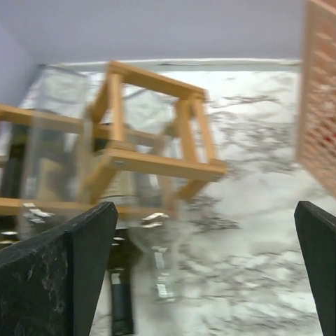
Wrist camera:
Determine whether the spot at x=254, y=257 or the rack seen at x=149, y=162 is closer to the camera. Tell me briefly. That's the rack seen at x=149, y=162.
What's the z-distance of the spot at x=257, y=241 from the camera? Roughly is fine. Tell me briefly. Around 427mm.
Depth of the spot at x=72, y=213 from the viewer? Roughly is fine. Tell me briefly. It's 307mm away.
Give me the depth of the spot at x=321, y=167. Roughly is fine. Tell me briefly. 407mm, roughly.
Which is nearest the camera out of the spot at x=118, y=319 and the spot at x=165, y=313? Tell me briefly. It looks like the spot at x=118, y=319 is nearer.
